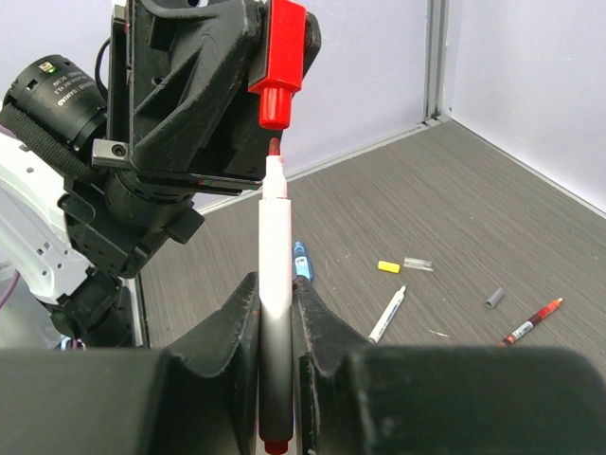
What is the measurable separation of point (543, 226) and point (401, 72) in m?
0.44

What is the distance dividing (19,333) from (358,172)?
26.34 inches

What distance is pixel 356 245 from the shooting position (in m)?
0.68

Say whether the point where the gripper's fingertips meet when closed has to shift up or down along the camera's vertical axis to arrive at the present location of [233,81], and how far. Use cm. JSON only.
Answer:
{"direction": "up", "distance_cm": 6.5}

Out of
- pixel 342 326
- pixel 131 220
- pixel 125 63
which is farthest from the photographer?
pixel 131 220

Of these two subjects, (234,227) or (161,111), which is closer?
(161,111)

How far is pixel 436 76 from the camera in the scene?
90.9 centimetres

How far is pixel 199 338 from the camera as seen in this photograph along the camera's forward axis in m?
0.09

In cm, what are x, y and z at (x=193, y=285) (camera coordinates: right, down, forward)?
(-18.2, 9.7, 67.1)

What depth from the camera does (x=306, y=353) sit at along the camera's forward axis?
80mm

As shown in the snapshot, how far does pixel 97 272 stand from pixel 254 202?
1.167 feet

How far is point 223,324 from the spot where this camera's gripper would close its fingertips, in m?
0.06

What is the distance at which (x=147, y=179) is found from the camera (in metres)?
0.18

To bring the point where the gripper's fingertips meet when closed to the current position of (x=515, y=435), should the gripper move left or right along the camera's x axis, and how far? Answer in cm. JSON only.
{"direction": "right", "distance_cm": 2.6}

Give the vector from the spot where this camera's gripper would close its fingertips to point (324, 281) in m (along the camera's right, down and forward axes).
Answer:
(0.042, 0.063, 0.484)

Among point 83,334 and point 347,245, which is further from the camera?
point 347,245

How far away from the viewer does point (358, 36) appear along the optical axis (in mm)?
804

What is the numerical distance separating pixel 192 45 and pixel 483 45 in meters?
0.77

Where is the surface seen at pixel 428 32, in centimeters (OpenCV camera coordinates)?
(25.6, -39.9, 85.2)

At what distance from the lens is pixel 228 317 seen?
10.0 cm

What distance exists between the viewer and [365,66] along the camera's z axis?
850mm

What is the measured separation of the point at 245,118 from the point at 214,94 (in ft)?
0.08

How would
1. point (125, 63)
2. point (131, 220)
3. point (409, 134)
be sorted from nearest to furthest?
point (125, 63), point (131, 220), point (409, 134)

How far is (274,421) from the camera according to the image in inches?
4.21

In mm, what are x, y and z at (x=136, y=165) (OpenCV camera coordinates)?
(-68, -25, 164)

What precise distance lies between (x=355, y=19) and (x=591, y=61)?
0.39 metres

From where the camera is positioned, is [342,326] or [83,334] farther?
[83,334]
